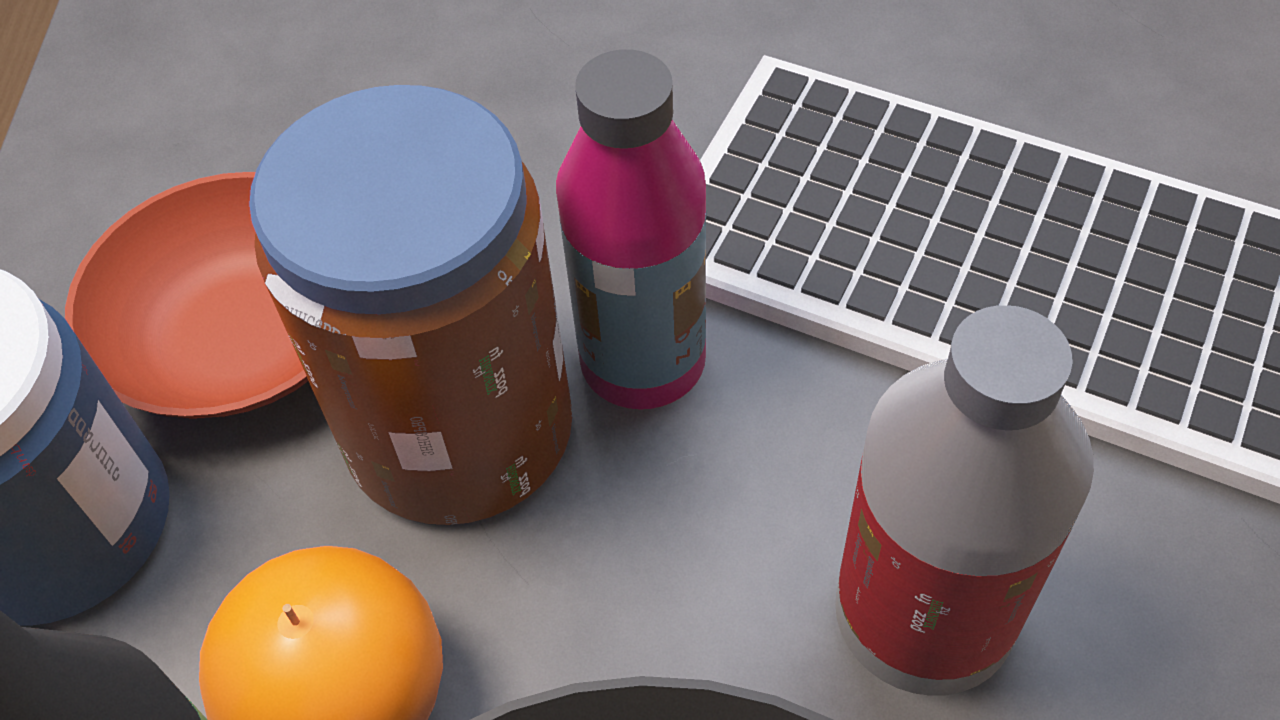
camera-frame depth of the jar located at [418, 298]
Around 15 inches
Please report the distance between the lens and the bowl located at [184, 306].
Around 22 inches
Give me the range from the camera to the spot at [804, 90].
Around 23 inches
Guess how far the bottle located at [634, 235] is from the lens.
Around 17 inches
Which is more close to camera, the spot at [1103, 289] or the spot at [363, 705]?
The spot at [363, 705]
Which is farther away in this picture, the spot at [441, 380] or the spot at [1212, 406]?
The spot at [1212, 406]
